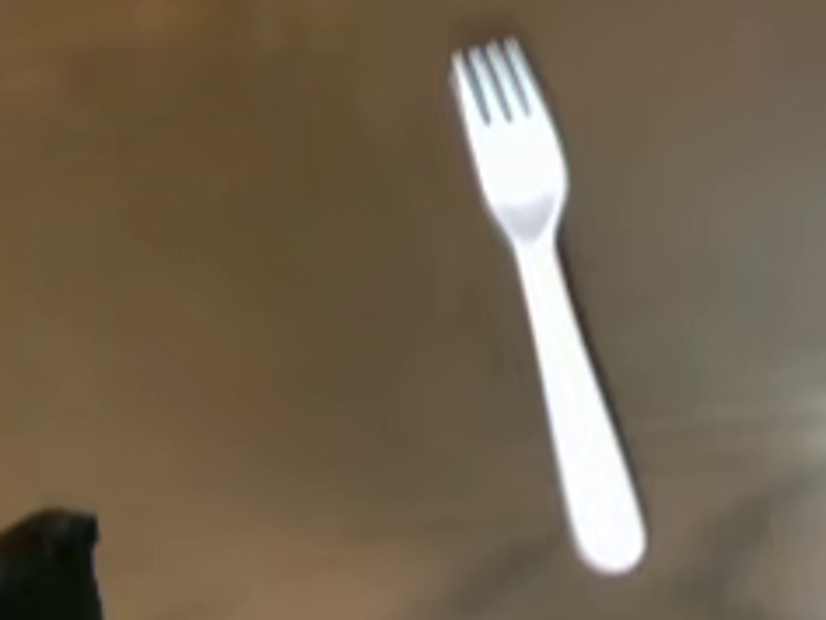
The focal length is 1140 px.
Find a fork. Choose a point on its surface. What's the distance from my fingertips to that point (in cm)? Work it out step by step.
Where the fingertips would meet: pixel (539, 576), depth ~ 9.5 cm
Fork: pixel (491, 78), depth ~ 32.0 cm
Forward = object depth - fingertip depth = 32.0 - 9.5 = 22.5 cm
Right of the fingertips ~ -1.6 cm
Down from the fingertips ~ -6.0 cm
Distance = sqrt(forward**2 + right**2 + down**2) = sqrt(22.5**2 + (-1.6)**2 + (-6.0)**2) = 23.3 cm
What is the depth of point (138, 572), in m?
0.390
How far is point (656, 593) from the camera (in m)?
0.339
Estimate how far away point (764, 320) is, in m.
0.315
